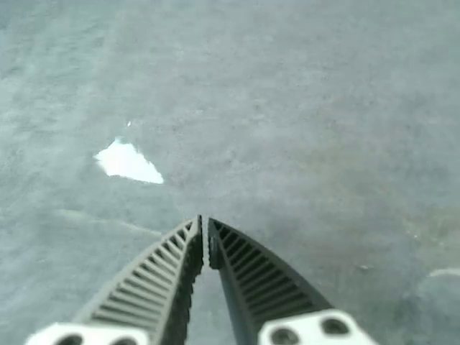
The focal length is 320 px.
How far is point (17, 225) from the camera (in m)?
0.197
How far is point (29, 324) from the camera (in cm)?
17.3
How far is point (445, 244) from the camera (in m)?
0.178
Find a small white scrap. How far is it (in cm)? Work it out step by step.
Pixel: (128, 162)
Endpoints: (121, 176), (142, 154)
Span in the image = √((142 − 121)² + (176 − 154)²) = 30 px
Actual span ≈ 2.0 cm
Distance = focal length × actual span ÷ span in the image = 320 × 2.0 ÷ 30 = 21.3 cm
